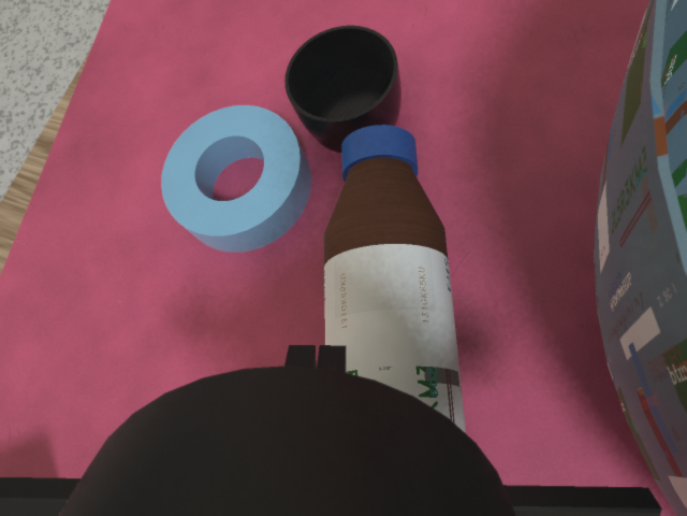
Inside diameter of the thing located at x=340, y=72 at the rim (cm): 4.5 cm
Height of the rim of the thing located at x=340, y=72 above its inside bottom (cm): 2.4 cm
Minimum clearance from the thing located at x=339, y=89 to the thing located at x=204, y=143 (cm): 0.6 cm
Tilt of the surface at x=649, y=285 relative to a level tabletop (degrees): 90°
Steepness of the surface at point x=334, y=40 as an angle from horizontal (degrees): 89°
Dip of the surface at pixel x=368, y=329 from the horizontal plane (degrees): 9°
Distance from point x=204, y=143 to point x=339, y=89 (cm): 6.7 cm
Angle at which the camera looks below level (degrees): 66°
